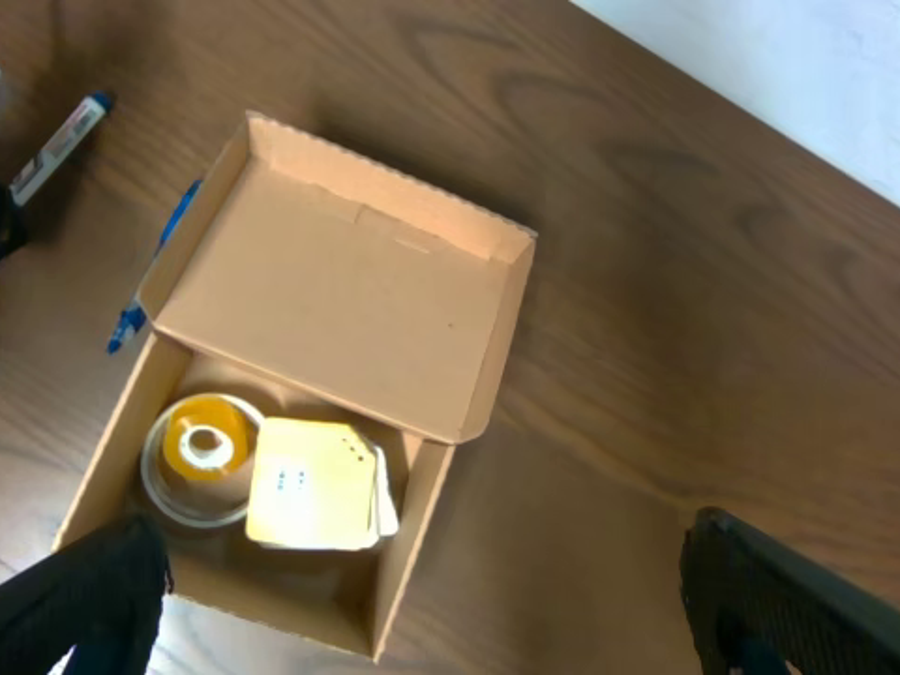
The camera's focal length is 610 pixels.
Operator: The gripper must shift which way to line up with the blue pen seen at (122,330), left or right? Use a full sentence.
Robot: The blue pen seen at (122,330) lies to the gripper's left.
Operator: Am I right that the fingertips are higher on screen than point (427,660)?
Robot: Yes.
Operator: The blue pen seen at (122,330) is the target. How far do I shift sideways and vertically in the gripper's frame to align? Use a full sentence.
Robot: It's 21.6 centimetres to the left and 10.7 centimetres down in the gripper's frame.
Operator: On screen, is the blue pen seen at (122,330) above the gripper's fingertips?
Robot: Yes.
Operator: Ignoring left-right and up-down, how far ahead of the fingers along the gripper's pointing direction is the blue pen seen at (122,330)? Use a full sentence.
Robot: The remaining forward travel before the fingers are even with the blue pen seen at (122,330) is 32.4 centimetres.
